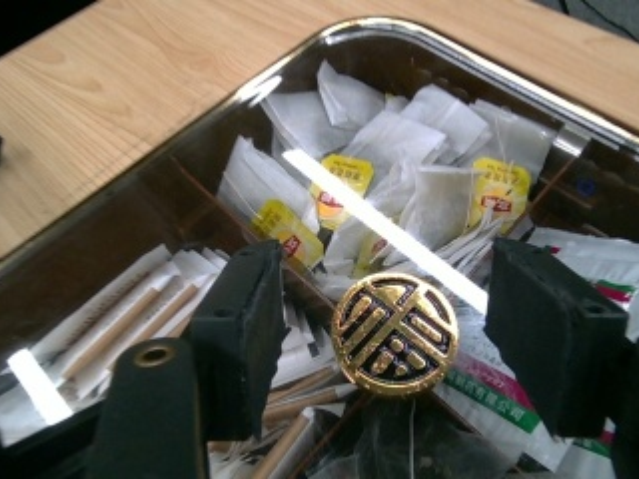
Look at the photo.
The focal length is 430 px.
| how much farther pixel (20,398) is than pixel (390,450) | 4 centimetres. |
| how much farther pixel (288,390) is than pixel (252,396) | 6 centimetres. |
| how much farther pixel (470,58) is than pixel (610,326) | 12 centimetres. |
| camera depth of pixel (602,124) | 16 centimetres. |
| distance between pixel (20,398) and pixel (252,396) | 14 centimetres. |
